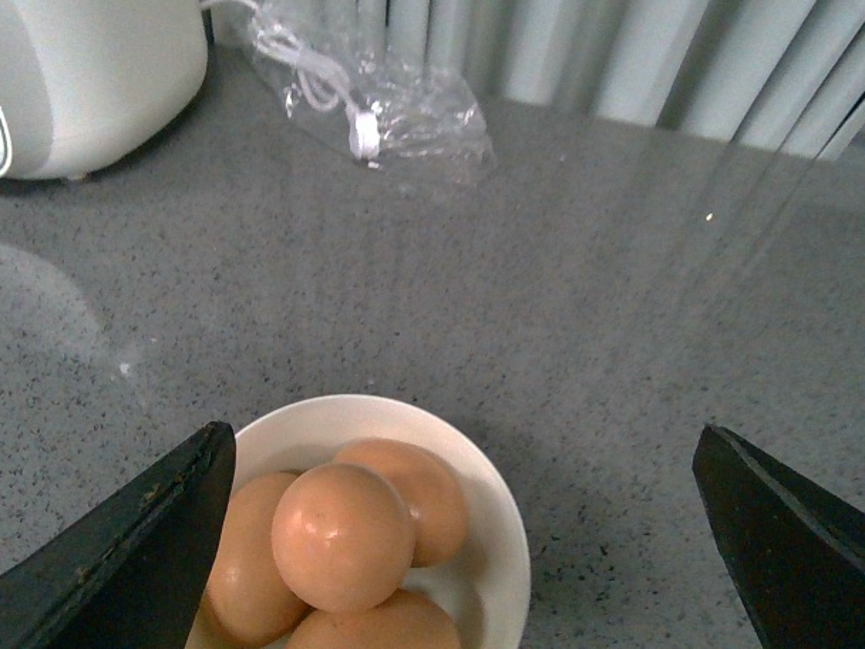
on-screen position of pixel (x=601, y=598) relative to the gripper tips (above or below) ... below
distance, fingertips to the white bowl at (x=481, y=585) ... 129 mm
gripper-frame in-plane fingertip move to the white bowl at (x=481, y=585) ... right by 17 mm, down by 117 mm
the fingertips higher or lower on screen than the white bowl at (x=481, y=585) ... higher
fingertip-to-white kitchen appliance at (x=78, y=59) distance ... 325 mm
